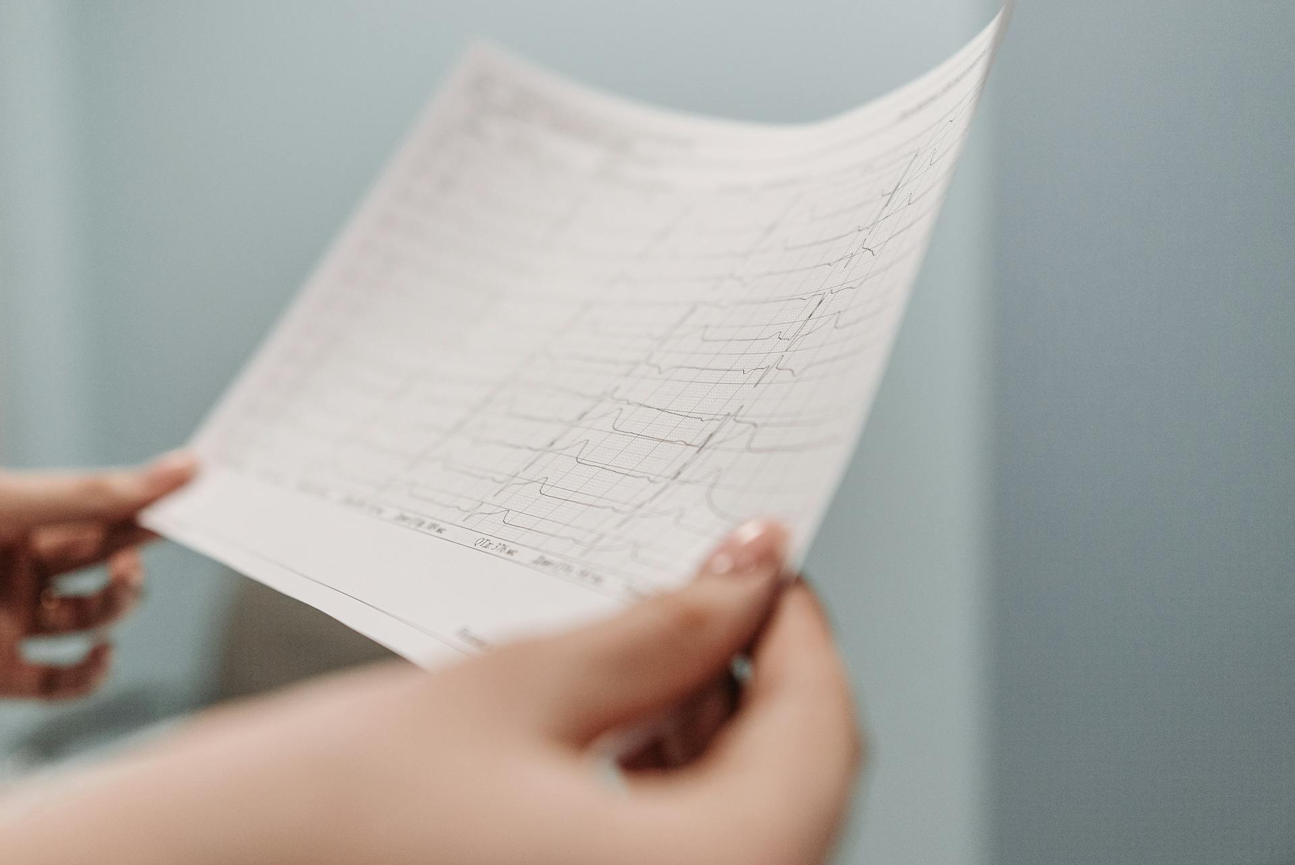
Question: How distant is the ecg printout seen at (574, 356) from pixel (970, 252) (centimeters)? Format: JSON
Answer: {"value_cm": 17.5}

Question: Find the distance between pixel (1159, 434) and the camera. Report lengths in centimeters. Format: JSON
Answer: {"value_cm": 34.8}

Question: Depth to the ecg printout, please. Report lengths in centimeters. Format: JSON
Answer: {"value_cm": 33.0}

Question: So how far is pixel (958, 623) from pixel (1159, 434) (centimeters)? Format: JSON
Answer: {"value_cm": 11.2}

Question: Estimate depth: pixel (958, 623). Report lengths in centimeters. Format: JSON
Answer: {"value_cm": 42.3}

